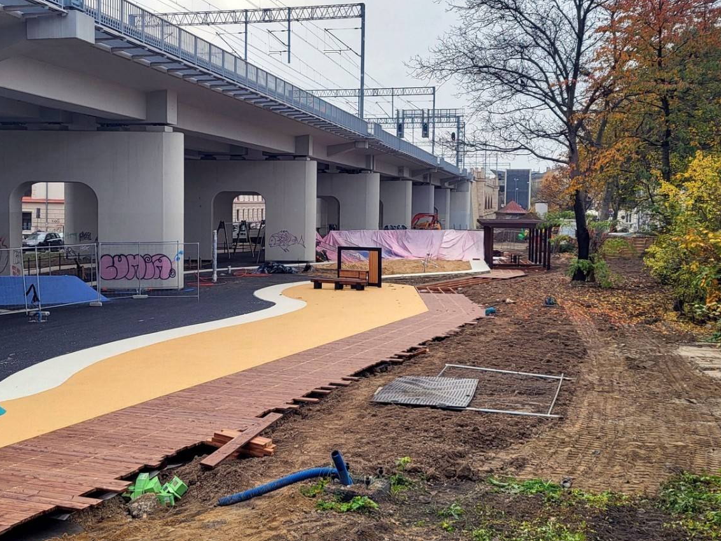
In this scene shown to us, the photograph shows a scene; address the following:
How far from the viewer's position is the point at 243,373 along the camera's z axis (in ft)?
45.1

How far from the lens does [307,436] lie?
9932 millimetres

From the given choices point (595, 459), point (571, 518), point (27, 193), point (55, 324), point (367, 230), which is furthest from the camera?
point (367, 230)

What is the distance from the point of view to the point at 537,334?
65.5ft

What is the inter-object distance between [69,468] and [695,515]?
5.54 metres

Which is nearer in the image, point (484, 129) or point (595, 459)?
point (595, 459)

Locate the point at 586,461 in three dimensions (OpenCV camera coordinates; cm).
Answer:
(226, 193, 903)

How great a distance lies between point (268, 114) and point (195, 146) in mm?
6555

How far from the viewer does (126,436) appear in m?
9.55

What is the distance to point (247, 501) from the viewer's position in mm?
7481

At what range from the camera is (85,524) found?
7.00 metres

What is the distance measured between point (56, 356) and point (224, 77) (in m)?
15.2

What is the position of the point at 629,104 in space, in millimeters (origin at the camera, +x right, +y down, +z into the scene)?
(9659, -5995, 32746)

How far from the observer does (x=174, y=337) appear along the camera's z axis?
59.6 feet

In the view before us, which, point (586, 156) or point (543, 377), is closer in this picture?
point (543, 377)

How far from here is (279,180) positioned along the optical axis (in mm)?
46113

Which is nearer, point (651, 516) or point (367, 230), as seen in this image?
point (651, 516)

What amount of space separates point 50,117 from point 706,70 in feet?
73.7

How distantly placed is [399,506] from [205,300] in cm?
1992

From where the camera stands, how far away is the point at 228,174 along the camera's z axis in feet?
155

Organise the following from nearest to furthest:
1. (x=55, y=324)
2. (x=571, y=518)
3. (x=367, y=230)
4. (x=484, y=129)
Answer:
(x=571, y=518)
(x=55, y=324)
(x=484, y=129)
(x=367, y=230)

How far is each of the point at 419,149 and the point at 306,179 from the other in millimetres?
22852

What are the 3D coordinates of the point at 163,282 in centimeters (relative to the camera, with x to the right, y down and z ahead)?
(-690, 41, 3011)
